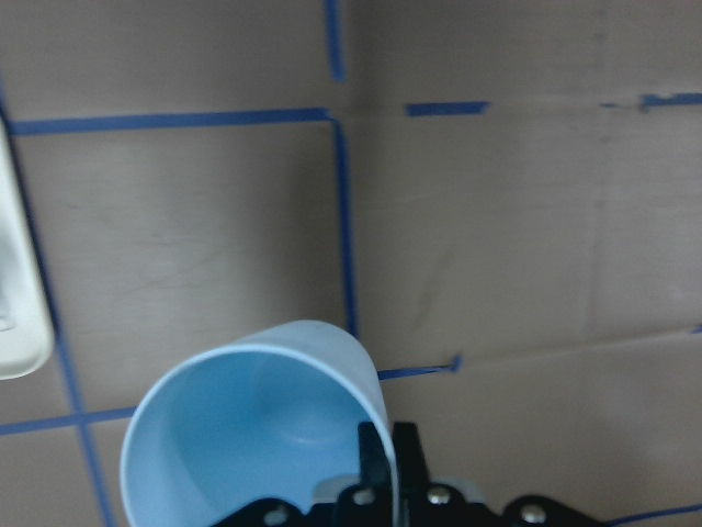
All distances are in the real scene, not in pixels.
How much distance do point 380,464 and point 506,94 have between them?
14.71 inches

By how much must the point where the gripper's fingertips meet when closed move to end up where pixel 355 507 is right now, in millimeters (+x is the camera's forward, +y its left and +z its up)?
(-52, 12, 6)

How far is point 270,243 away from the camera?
0.421m

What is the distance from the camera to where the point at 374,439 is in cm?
14.4

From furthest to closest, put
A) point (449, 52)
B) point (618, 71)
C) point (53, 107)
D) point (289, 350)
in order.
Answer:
point (618, 71) > point (449, 52) > point (53, 107) > point (289, 350)

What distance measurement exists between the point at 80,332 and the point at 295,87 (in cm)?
26.0

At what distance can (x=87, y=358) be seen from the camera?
0.417 m

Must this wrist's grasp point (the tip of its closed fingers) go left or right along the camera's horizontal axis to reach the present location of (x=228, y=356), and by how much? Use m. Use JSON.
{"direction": "left", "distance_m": 0.058}

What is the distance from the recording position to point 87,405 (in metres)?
0.428

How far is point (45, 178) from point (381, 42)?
0.888 ft

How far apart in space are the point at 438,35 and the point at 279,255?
0.217 metres

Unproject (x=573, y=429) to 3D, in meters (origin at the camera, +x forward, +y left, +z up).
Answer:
(0.553, -0.237, -0.182)

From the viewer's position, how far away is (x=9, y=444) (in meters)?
0.424

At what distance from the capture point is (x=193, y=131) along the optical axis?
38.2 cm

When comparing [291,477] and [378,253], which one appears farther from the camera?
[378,253]

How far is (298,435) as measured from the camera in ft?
0.677

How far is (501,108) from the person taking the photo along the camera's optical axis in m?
0.429

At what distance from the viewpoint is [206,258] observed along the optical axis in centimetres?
41.3

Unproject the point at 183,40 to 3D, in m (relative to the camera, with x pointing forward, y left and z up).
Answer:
(0.363, 0.123, 0.160)

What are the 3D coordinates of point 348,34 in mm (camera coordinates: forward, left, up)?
(386, 6, 174)

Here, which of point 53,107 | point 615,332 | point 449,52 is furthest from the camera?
point 615,332

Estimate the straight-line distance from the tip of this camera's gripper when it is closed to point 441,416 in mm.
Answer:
370

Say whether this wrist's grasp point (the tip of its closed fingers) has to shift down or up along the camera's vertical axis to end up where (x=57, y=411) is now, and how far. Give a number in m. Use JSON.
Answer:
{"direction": "down", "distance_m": 0.066}

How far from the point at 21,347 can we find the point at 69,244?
0.306 ft

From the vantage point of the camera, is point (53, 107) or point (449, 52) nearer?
point (53, 107)

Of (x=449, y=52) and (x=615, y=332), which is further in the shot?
(x=615, y=332)

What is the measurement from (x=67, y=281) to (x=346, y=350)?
0.306m
